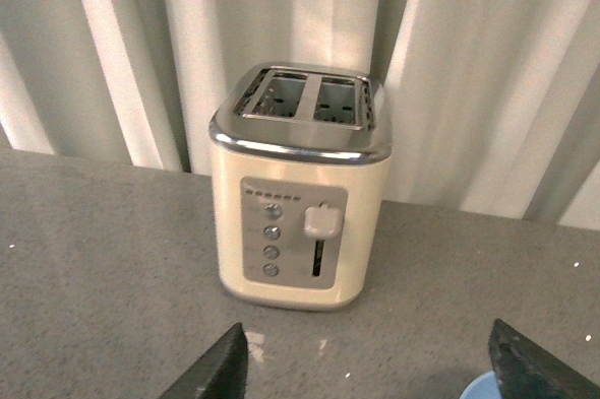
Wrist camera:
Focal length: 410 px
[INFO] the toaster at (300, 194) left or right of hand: left
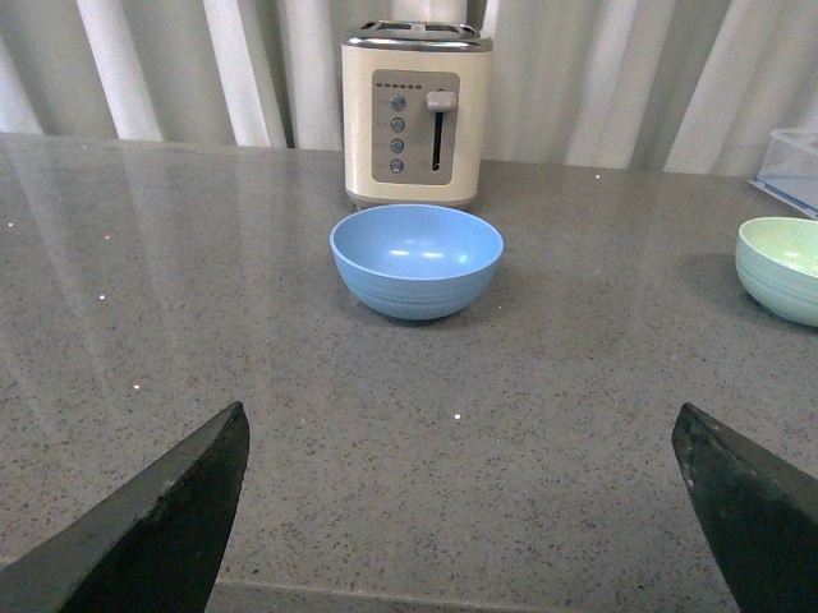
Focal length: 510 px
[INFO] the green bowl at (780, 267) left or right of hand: right
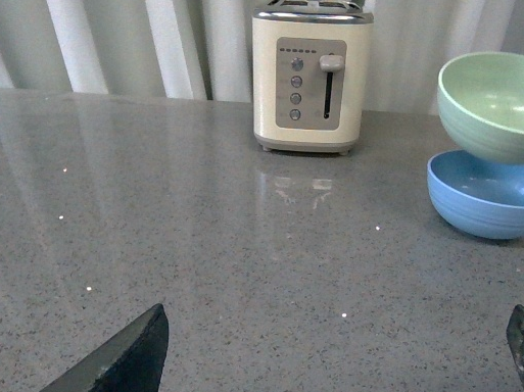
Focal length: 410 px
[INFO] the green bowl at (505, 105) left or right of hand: right
